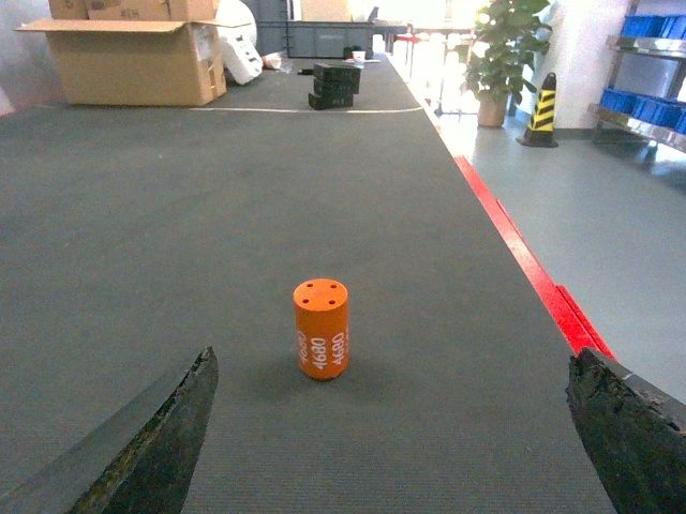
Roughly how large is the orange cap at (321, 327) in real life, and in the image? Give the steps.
True size ≈ 8.7 cm
Opposite edges: (321, 278), (321, 379)
Size in pixels = 379 - 278 = 101 px
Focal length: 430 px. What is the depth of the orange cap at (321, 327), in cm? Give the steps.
Distance from the camera = focal length · true size / size in pixels = 430 · 8.7 / 101 = 37.0 cm
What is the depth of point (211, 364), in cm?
9.7
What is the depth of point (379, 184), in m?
0.806
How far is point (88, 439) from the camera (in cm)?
7.0
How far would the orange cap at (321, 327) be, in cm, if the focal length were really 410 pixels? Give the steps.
Distance from the camera = focal length · true size / size in pixels = 410 · 8.7 / 101 = 35.3 cm
